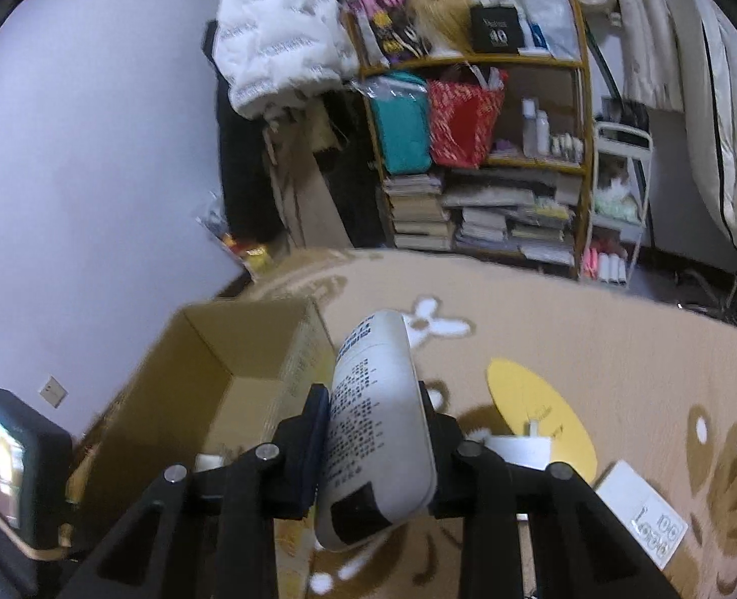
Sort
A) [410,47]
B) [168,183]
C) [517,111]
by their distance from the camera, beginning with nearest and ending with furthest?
1. [410,47]
2. [517,111]
3. [168,183]

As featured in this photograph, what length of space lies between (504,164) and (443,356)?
78.7cm

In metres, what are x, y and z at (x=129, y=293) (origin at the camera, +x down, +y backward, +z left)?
(-0.031, -0.838, 0.823)

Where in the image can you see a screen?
(4, 456)

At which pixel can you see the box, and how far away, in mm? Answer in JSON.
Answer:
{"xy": [205, 379], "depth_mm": 271}

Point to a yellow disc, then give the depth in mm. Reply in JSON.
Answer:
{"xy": [538, 411], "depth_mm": 215}

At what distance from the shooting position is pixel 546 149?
777 mm

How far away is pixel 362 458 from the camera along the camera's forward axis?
0.246 ft

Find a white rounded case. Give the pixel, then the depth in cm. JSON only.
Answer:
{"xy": [378, 421], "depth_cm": 8.4}

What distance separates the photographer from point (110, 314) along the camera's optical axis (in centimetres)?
78.2

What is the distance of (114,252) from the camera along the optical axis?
2.506 ft

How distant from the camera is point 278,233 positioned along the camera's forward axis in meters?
1.036

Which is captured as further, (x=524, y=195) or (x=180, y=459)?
(x=524, y=195)

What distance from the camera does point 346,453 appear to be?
0.261 feet

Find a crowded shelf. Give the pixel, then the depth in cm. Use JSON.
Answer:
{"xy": [483, 153], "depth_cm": 76.1}

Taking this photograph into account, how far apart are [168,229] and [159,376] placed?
37.30 inches

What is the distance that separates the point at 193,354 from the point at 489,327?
0.298 m

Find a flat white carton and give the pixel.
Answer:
(642, 511)

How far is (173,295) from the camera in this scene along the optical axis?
3.277ft

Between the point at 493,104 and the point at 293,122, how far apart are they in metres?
0.596

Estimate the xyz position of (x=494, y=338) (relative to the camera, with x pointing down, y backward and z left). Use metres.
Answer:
(0.038, -0.297, -0.129)

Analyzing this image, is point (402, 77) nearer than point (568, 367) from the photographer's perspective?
No

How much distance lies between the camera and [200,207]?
0.983 metres
